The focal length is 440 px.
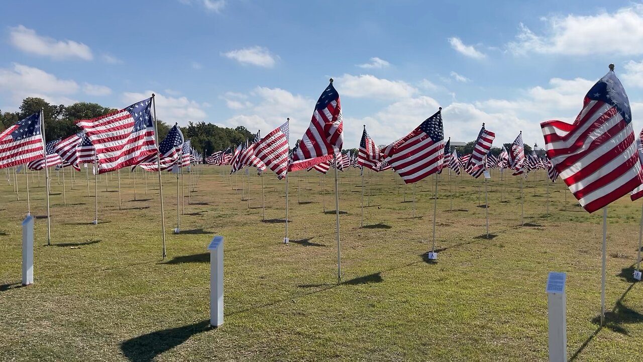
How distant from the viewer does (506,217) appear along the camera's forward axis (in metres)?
21.8

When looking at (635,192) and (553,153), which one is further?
(635,192)

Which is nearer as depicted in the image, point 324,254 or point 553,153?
point 553,153

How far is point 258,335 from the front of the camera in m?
7.14

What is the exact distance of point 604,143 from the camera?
709cm

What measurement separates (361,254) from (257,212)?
1120 cm

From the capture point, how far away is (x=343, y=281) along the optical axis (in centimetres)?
1035

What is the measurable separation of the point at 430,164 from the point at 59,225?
15553 mm

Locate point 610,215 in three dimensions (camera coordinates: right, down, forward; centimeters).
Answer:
(1508, 180, 2278)

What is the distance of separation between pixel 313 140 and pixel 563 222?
1511 centimetres

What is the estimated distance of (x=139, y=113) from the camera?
12.1 meters

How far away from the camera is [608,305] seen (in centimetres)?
859

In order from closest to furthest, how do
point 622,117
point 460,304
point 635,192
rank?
1. point 622,117
2. point 460,304
3. point 635,192

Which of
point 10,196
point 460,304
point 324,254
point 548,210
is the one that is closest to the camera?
point 460,304

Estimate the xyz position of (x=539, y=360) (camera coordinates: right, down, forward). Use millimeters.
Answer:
(3126, 2572, 6242)

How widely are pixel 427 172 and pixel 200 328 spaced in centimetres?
793

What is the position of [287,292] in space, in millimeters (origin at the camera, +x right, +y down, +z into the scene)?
(-746, 2411, 9445)

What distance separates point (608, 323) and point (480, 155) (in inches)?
403

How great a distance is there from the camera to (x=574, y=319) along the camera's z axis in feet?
25.6

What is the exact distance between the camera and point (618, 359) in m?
6.30

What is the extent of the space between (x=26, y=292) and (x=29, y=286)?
462 mm

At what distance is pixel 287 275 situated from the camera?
1088cm

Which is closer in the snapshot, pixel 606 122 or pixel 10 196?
pixel 606 122
